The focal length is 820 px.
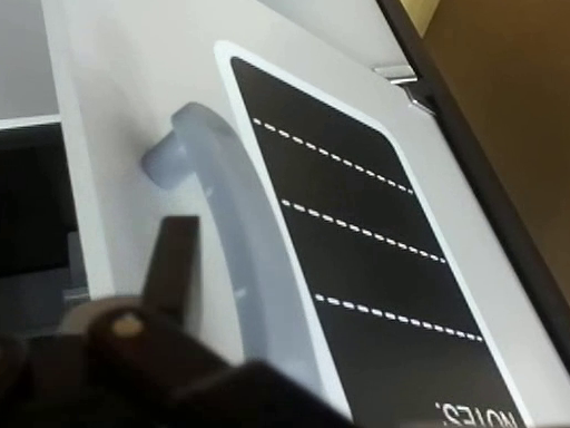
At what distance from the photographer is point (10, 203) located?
45.2 centimetres

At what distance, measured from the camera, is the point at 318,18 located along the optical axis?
511 mm

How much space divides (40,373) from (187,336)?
2.0cm

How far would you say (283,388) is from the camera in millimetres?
97

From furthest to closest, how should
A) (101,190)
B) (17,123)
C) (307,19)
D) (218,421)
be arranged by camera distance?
(307,19), (17,123), (101,190), (218,421)

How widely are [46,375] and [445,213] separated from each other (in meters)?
0.31

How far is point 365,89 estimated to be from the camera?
422 mm

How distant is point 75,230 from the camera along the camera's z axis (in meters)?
0.49

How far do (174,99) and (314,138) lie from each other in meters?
0.08

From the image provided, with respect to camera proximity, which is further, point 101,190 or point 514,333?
point 514,333

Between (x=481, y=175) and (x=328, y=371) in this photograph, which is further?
(x=481, y=175)

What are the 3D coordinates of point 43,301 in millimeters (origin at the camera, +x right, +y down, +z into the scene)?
(-146, 52, 498)

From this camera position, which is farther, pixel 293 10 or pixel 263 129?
pixel 293 10

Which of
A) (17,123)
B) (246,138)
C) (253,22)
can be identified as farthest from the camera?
(17,123)

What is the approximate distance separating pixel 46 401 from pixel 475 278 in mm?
297

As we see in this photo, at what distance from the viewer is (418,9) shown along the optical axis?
0.78 m

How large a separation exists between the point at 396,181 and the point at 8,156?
0.659 ft

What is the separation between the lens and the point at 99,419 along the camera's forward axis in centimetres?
11.6

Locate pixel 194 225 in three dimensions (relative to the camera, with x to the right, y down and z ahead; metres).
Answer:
(-0.017, 0.002, 0.149)

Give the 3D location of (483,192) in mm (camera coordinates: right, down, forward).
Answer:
(107, -12, 443)

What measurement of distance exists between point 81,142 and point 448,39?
612 mm

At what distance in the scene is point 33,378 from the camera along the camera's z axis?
0.11m

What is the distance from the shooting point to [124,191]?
0.22 m
